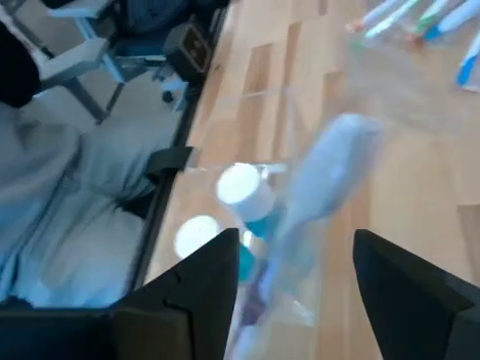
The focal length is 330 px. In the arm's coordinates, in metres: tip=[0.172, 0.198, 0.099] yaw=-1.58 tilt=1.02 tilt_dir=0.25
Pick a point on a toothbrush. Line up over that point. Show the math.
Toothbrush: at (477, 45)
Where the gripper would land: (358, 320)
Offset right in the image ≈ 0.122 m
Offset up in the image ≈ 0.188 m
Image right, in the arm's axes = (cos(yaw), sin(yaw)) = (cos(-1.58), sin(-1.58)) = (-0.009, -1.000)
Image up, in the arm's axes = (-sin(yaw), cos(yaw)) = (1.000, -0.009)
Move = offset right * image right + offset up * image up = 0.122 * (-0.009, -1.000) + 0.188 * (1.000, -0.009) = (0.187, -0.124) m
Target = tip + move = (0.172, 0.198) + (0.187, -0.124) = (0.359, 0.074) m
Length of the move = sqrt(0.187^2 + (-0.124)^2) = 0.224 m
Lined up before moving (within 0.02 m)? 0.224 >= 0.02, so no
